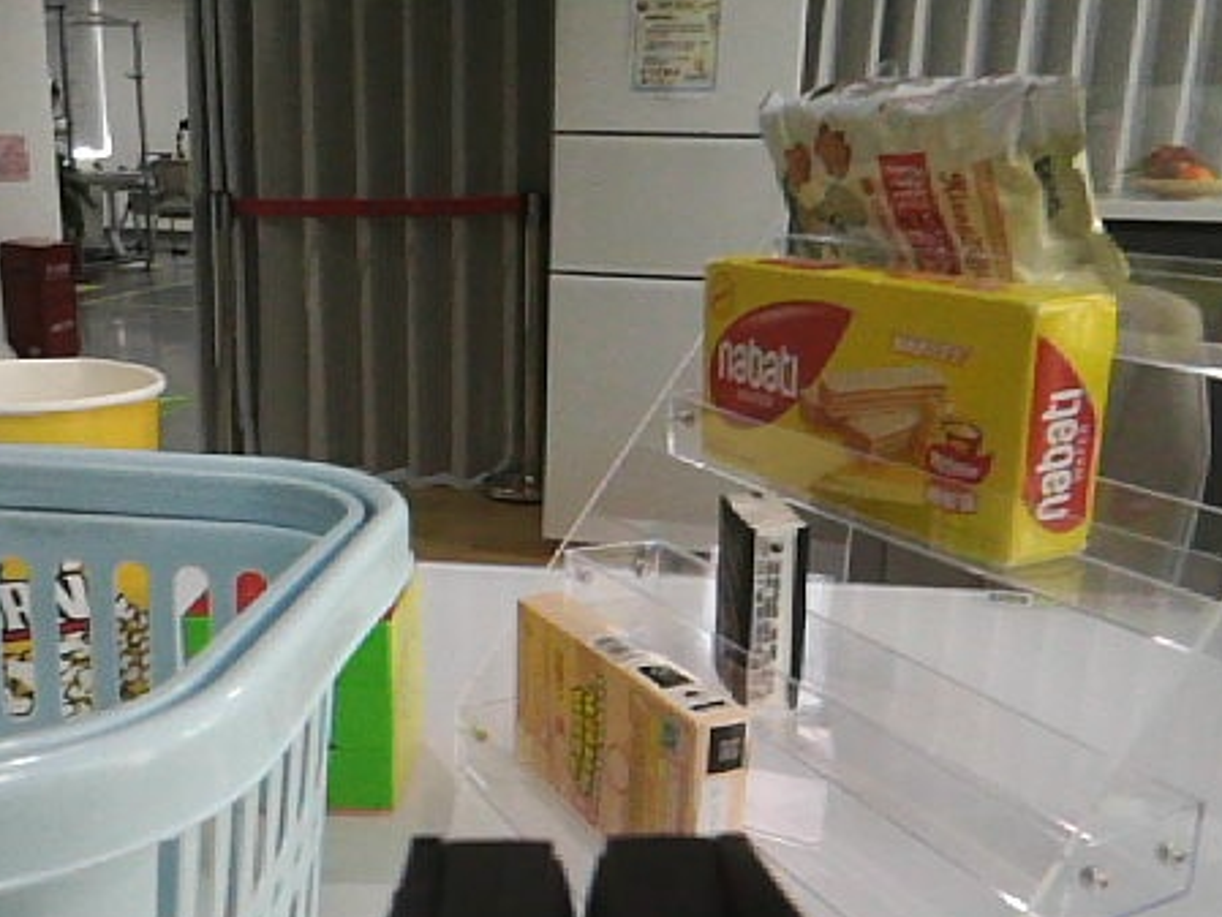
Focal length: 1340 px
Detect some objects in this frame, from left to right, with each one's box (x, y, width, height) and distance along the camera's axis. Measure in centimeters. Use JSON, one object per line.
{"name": "green box", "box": [329, 585, 93, 226], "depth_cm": 57.8}
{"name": "orange brown small box", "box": [517, 590, 231, 245], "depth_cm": 52.3}
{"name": "yellow nabati wafer box", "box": [702, 259, 417, 307], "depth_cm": 46.9}
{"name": "snack bag", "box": [759, 76, 365, 212], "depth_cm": 50.6}

